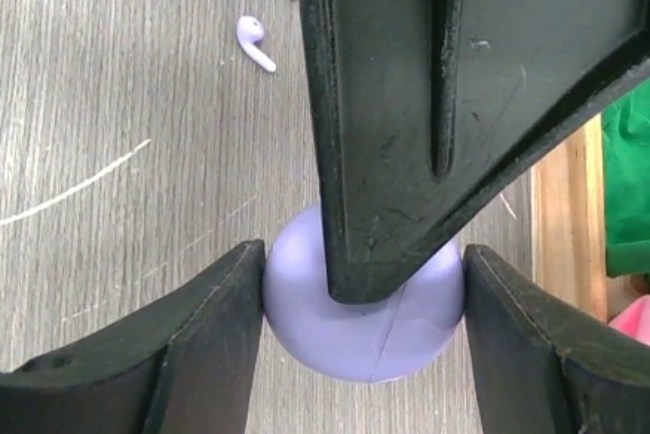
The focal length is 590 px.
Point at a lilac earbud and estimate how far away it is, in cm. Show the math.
Pixel: (250, 30)
Edge pixels: (245, 17), (261, 67)
Span in the image = sqrt((261 - 245)**2 + (67 - 17)**2) = 52 px
Real span ~ 2.7 cm
Distance from the camera = focal length * real span / span in the image = 590 * 2.7 / 52 = 30.6 cm
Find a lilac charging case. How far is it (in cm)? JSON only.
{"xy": [385, 341], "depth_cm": 13.3}
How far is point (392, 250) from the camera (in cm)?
11.9
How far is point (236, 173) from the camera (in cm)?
31.1
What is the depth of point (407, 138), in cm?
10.7
